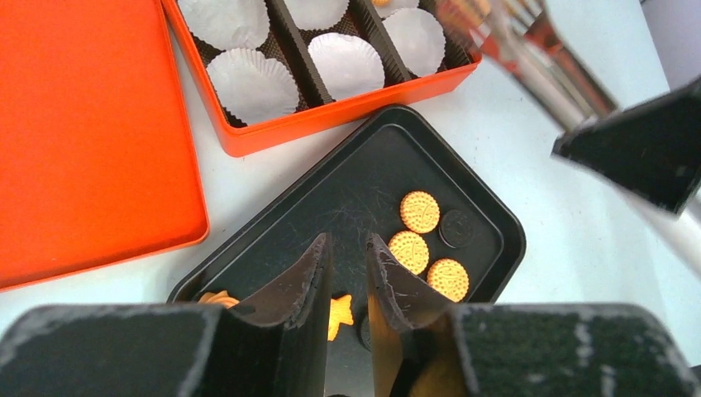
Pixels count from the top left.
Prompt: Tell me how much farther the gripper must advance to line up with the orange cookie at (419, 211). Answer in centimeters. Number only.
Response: 16.2

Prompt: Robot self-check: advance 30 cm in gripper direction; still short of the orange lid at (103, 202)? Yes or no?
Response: No.

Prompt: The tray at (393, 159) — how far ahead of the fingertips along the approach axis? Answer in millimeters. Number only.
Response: 221

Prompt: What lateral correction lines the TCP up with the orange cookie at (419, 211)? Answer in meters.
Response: 0.077 to the right

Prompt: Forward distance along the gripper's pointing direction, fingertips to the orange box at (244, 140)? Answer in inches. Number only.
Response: 6.7

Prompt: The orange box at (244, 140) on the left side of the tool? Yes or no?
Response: Yes.

